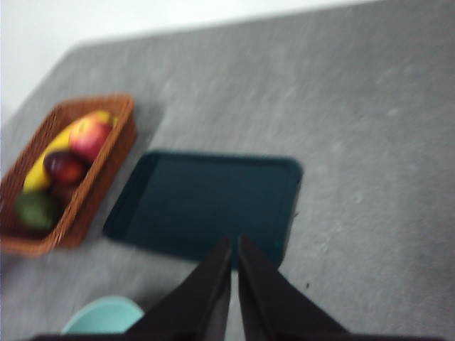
whats the distance to the basket seen at (73, 234) from the gripper fingers
Use centimeters. Tell me briefly. Answer: approx 40.1 cm
Looking at the image, how far left or right of the fingertips is the avocado seen at (38, 211) in centimeters? Tell me briefly. Answer: Something like 27.9 cm left.
How far ahead of your fingertips is the avocado seen at (38, 211), counting only the way the gripper faces in centimeters? Tell me briefly. Answer: 30.6 cm from the fingertips.
How far is the teal bowl seen at (111, 314) from the fingertips, broken down into sideways, up-down and forward-back in centimeters? Answer in a sentence. Answer: The fingertips need to go 13.3 cm left, 20.2 cm down and 16.6 cm forward.
